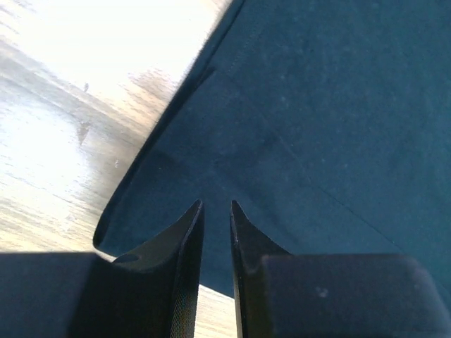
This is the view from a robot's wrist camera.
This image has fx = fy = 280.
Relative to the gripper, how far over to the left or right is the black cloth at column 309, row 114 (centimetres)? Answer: About 6.6 cm right.
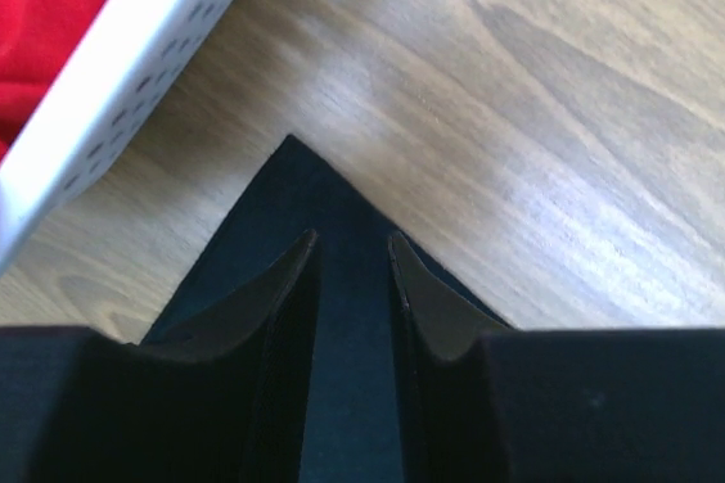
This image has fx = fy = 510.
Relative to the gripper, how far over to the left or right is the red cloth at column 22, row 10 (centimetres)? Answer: About 5.6 cm left.
